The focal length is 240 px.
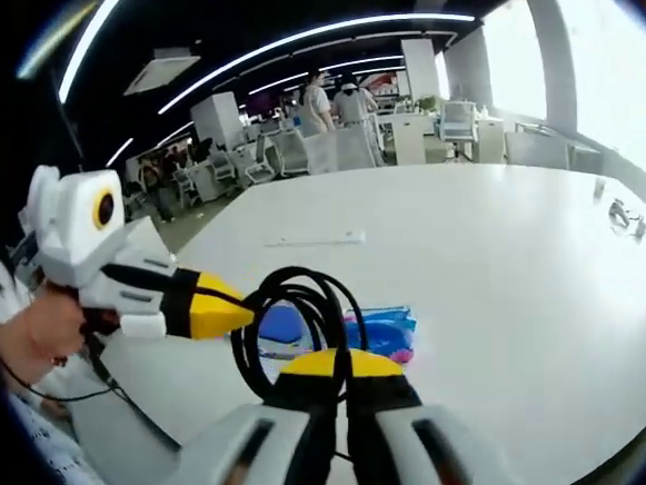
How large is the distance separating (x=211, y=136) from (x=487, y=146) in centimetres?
577.5

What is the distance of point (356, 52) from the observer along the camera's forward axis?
409.3 centimetres

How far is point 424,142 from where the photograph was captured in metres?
2.75

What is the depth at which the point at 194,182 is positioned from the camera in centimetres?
402.4

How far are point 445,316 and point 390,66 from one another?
592.9cm

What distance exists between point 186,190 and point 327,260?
483.8 cm

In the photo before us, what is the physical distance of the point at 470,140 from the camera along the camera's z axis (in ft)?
7.48

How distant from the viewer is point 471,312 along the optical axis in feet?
1.08

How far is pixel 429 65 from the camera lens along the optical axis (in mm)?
3637

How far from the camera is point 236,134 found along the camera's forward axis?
520.8 centimetres

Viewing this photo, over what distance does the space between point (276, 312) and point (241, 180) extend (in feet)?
11.61

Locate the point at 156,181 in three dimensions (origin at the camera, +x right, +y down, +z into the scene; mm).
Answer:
(-4090, -1486, 4502)

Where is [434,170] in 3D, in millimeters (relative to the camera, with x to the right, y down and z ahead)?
(466, -309, 879)

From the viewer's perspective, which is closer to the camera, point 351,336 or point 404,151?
point 351,336

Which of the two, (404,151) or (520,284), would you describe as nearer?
(520,284)

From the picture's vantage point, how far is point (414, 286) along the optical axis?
1.370 feet

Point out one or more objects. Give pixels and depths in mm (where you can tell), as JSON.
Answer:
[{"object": "blue packets", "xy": [386, 337], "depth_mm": 329}, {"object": "black cable", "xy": [297, 312]}]

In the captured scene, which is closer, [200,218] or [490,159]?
[490,159]
